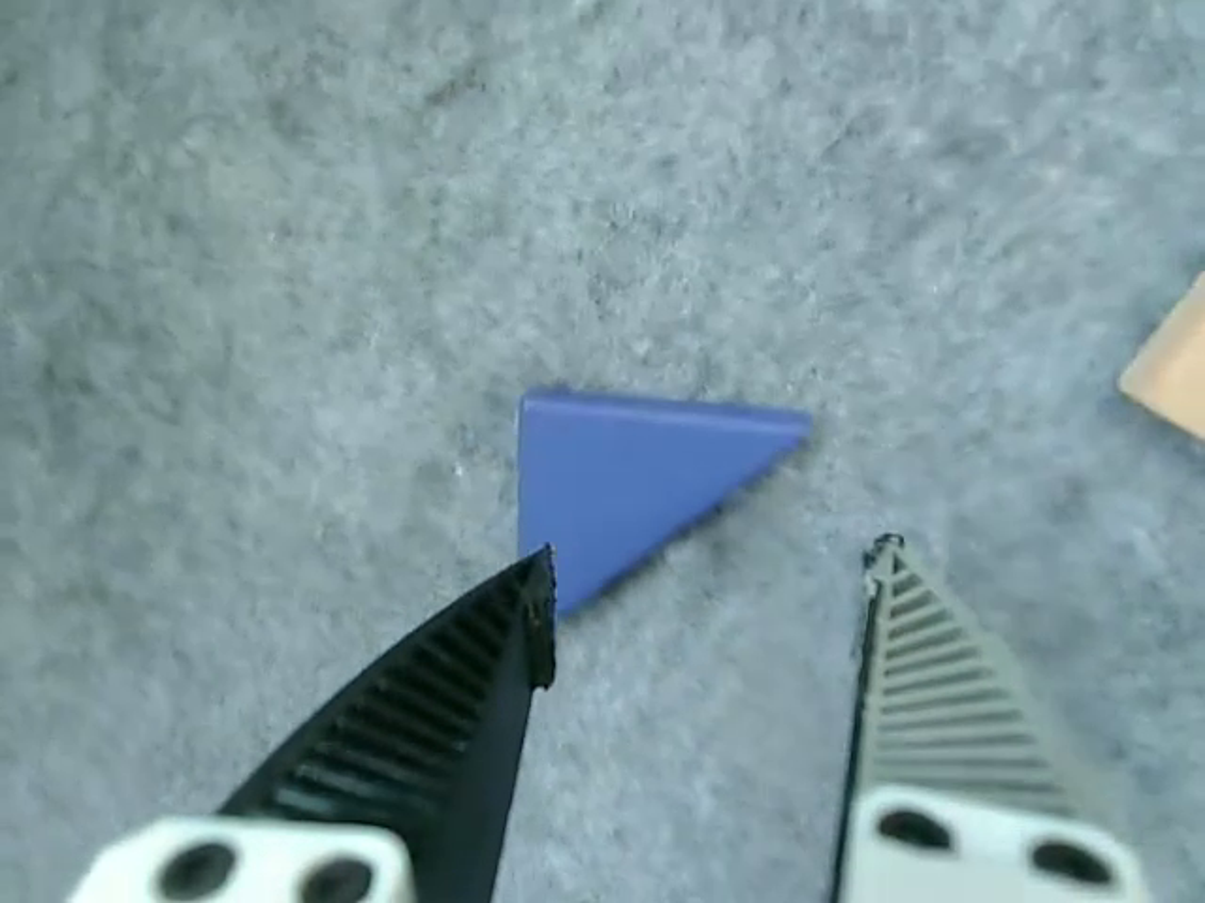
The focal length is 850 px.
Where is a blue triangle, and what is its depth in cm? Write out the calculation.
Location: (622, 471)
Edges: (595, 393), (690, 524)
Size in the image = √((690 − 595)² + (524 − 393)²) = 162 px
True size ≈ 2.8 cm
Depth = focal length × true size ÷ size in the image = 850 × 2.8 ÷ 162 = 14.7 cm
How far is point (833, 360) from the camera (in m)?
0.137
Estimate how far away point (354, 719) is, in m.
0.092
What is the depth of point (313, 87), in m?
0.135
